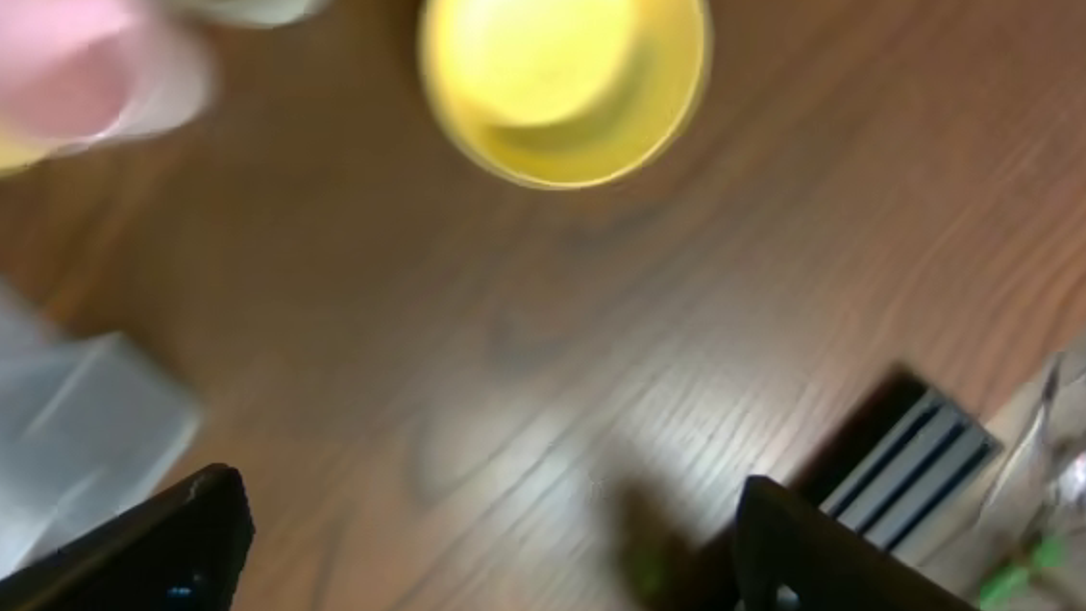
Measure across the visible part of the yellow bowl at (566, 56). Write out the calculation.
Real span ≈ 13.0 cm
Edge pixels: (419, 71), (708, 71)
Span in pixels = 708 - 419 = 289 px
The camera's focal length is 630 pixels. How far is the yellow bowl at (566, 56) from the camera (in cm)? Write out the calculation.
Distance from the camera = focal length × real span / span in pixels = 630 × 13.0 / 289 = 28.3 cm
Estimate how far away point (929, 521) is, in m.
0.345
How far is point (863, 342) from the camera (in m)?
0.341
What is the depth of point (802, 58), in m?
0.309
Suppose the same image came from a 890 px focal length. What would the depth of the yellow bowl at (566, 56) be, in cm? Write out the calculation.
Distance from the camera = focal length × real span / span in pixels = 890 × 13.0 / 289 = 40.0 cm
